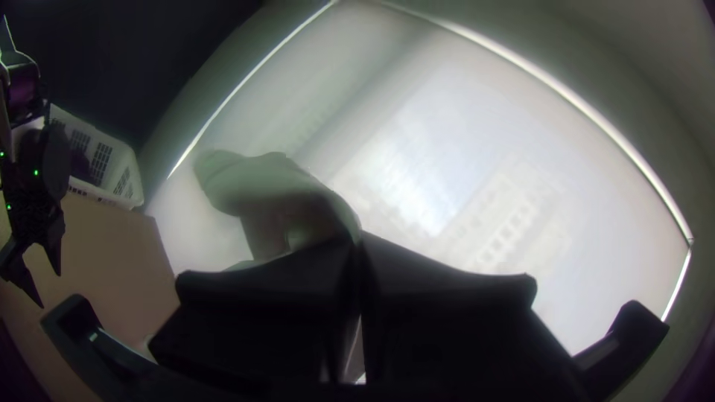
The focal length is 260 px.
Question: Compare pixel [491, 247] with pixel [440, 71]: which one is closer to the camera?
Answer: pixel [491, 247]

Question: Estimate the camera's range to pixel [423, 301]. In mm, please. No need to be exact.
Answer: 38

Question: How much greater is the camera distance to pixel [151, 65] than to pixel [464, 48] (mm)? No need to be exact.
Answer: 276

Question: Tell which is farther away: pixel [391, 182] or pixel [283, 13].
Answer: pixel [283, 13]

